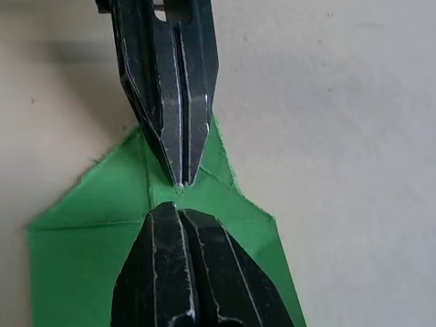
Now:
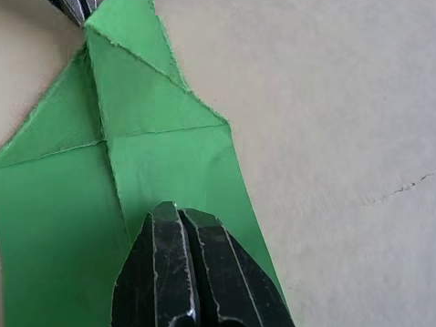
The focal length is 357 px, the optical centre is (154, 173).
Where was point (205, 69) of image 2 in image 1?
[262, 188]
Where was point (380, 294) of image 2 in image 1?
out of view
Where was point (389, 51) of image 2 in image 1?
[433, 210]
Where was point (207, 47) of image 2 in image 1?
[267, 166]
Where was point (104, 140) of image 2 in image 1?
hidden
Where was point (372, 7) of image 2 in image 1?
[421, 163]
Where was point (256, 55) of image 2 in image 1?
[311, 184]
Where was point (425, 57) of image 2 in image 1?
out of view
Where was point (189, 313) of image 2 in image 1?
on the gripper
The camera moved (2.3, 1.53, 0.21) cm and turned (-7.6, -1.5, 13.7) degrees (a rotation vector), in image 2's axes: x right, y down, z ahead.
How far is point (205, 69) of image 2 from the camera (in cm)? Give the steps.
In image 1: (262, 188)
Lens distortion: small
Without the rotation = (262, 188) rotated by (7.6, 1.5, -13.7) degrees = (268, 113)
Shift in x = 268 - 205 = 63 px
Pixels from centre = 268 - 154 = 114 px
Depth = (focal length * move right - pixels from centre * move ahead) / shift = (357 * 2.3 - 114 * 0.21) / 63 = (821.1 - 23.94) / 63 = 797.16 / 63 = 12.7 cm
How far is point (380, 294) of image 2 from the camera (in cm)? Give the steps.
In image 1: out of view, so can't triangulate
Estimated depth ~ 9.7 cm
